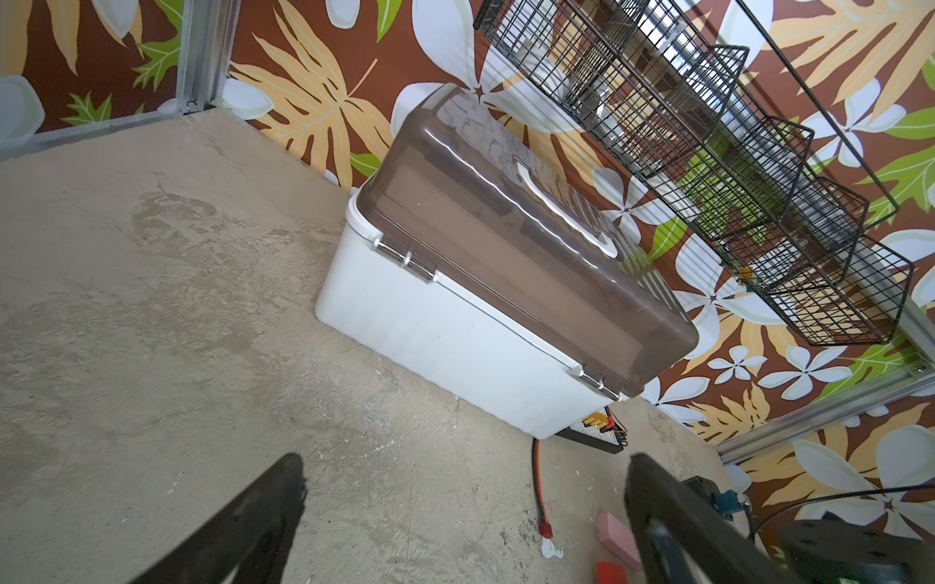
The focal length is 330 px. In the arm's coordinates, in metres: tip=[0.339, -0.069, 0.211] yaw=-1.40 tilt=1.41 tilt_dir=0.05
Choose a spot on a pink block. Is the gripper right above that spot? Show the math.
Pink block: at (615, 534)
Where the gripper would land: below the image
Error right in the image ≈ 0.340 m
Error up in the image ≈ 0.087 m
Image right, in the arm's axes = (cos(yaw), sin(yaw)) = (cos(-1.40), sin(-1.40)) = (0.170, -0.985)
Image up, in the arm's axes = (-sin(yaw), cos(yaw)) = (0.985, 0.170)
Move = error right · image right + error up · image up = 0.340 · (0.170, -0.985) + 0.087 · (0.985, 0.170) = (0.143, -0.320) m
Target = tip + move = (0.339, -0.069) + (0.143, -0.320) = (0.482, -0.389) m
Distance to move = √(0.143² + (-0.320)²) = 0.350 m
Lined up (within 0.02 m)? 0.350 ≥ 0.02, so no
